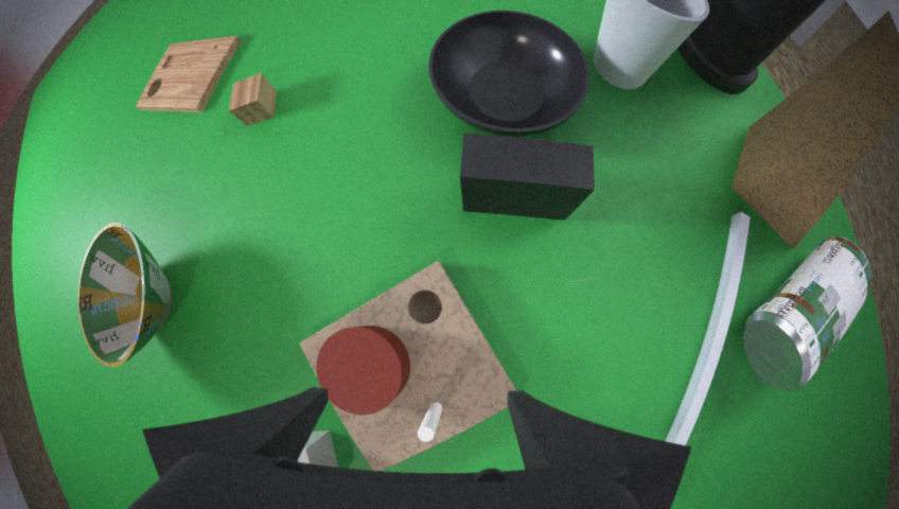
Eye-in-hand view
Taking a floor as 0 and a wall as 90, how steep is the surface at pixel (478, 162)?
About 0 degrees.

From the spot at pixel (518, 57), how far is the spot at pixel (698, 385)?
About 26.5 cm.

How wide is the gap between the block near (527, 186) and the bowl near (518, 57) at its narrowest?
About 1.7 cm.

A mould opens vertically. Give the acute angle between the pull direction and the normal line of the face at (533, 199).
About 90 degrees.

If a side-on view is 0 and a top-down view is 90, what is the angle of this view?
About 80 degrees.

